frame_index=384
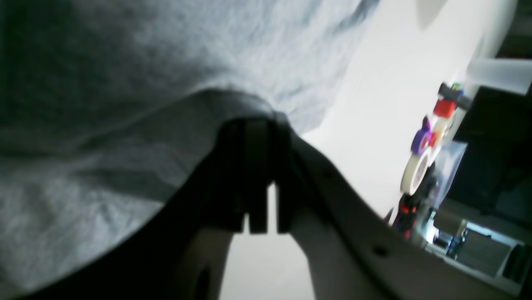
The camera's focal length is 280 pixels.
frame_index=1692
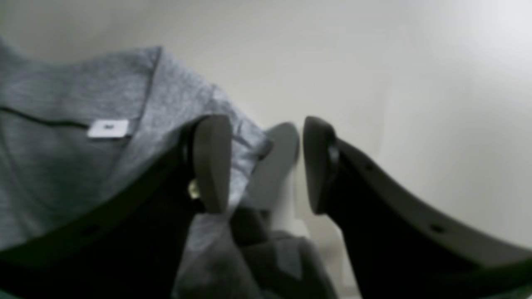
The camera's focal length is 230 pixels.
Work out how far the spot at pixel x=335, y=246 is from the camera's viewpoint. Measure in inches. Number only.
5.0
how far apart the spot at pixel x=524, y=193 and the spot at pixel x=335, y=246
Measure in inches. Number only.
3.9
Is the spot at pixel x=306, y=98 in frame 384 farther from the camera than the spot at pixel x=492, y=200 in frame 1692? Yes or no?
yes
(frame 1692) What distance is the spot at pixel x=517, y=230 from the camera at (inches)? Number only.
4.5
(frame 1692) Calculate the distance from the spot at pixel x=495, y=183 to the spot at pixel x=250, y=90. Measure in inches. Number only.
5.3
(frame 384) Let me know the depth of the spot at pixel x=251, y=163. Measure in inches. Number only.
3.8
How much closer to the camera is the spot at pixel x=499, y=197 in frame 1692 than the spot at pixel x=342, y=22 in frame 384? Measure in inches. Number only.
4.2
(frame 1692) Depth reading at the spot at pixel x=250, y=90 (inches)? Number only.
4.9
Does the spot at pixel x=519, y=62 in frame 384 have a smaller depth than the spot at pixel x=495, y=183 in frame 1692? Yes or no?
no
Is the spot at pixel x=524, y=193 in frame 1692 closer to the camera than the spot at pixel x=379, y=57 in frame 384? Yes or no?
yes
